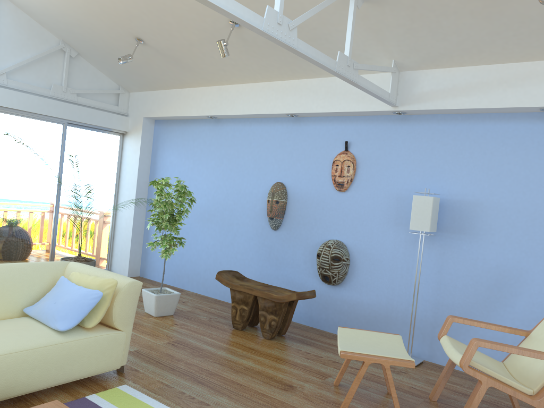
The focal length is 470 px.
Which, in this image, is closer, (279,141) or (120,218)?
(279,141)

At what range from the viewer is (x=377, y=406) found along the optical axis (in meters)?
3.13

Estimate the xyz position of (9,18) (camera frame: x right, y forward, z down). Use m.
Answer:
(-2.97, 5.32, -2.09)

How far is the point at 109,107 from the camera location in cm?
637

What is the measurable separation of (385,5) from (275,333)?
291 cm

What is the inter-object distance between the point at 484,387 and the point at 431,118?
7.89ft

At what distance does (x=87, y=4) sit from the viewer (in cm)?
486

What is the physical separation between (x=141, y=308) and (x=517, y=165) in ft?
12.5

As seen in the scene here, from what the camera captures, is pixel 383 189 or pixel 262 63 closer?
pixel 383 189

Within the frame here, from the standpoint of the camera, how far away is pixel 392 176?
446 cm

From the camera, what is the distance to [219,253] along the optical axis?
5.73m

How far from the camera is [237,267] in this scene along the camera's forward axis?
5.54 meters

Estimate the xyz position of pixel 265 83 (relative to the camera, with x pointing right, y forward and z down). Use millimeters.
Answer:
(-73, 5173, -1321)

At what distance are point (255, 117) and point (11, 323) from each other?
3.40 metres

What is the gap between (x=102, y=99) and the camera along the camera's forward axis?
250 inches

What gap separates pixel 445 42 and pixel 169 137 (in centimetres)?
385

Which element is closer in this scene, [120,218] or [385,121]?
[385,121]

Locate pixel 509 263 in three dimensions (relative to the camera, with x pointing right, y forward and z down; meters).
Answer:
(1.93, 3.83, 0.49)

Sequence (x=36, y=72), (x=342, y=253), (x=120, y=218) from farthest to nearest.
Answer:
1. (x=120, y=218)
2. (x=36, y=72)
3. (x=342, y=253)

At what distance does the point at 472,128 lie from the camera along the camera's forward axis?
13.3 ft

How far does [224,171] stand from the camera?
574cm

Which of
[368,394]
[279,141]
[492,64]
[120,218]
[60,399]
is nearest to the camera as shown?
[60,399]

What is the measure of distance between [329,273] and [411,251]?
0.82 meters
